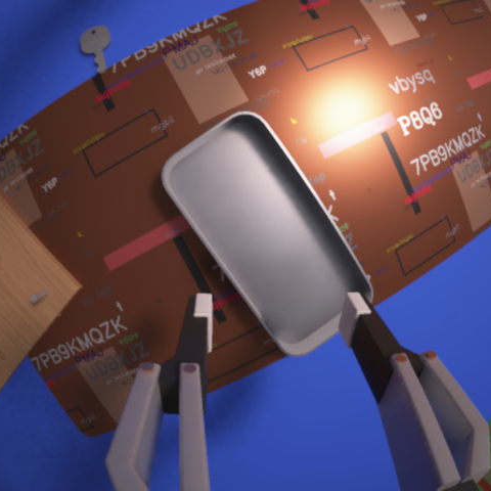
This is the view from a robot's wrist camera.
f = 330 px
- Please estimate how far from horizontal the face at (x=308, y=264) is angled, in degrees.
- 0 degrees
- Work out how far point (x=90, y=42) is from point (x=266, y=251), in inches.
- 8 inches
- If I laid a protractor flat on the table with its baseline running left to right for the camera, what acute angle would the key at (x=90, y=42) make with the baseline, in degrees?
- 74 degrees
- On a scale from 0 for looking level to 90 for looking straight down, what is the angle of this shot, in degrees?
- 82 degrees
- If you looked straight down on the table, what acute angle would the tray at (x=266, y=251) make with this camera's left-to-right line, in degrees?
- 55 degrees
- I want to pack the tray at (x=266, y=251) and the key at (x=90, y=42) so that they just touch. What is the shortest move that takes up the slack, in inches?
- 3 inches
